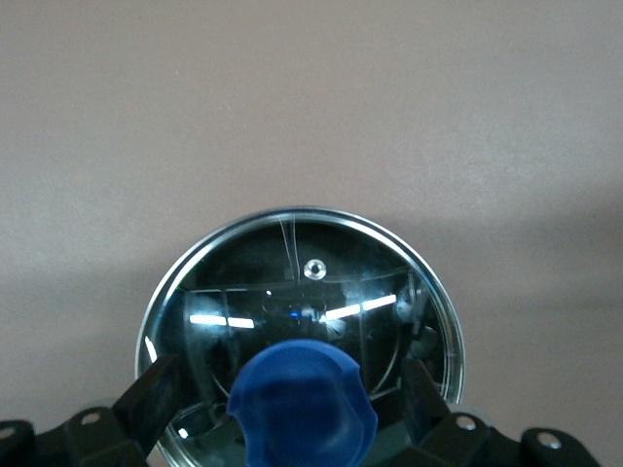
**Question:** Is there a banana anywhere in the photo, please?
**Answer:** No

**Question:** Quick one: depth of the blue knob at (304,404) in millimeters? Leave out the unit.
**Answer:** 148

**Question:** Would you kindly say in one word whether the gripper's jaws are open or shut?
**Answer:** Open

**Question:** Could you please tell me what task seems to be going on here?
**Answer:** Gripping a blue knob

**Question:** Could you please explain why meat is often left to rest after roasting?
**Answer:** Resting lets the juices settle back into the meat, so less is lost when it is carved.

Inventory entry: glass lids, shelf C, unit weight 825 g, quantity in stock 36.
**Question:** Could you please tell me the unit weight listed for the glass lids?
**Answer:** The unit weight listed for the glass lids is 825 g.

